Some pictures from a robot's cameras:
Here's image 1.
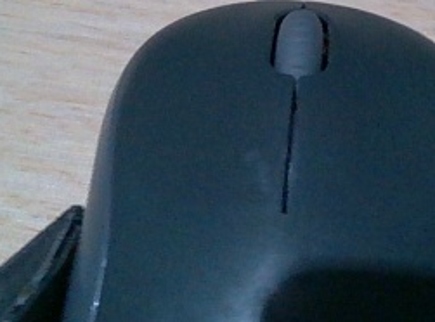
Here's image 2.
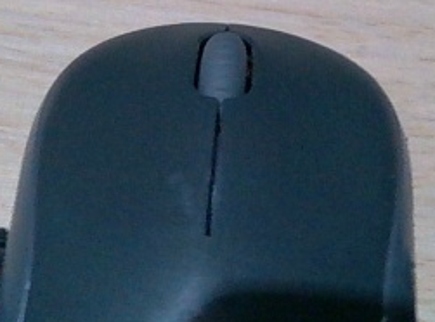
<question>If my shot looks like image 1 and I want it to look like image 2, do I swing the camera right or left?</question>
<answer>right</answer>
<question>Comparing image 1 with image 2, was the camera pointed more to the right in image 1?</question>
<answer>no</answer>
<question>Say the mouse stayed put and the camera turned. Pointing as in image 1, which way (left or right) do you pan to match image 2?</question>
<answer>right</answer>
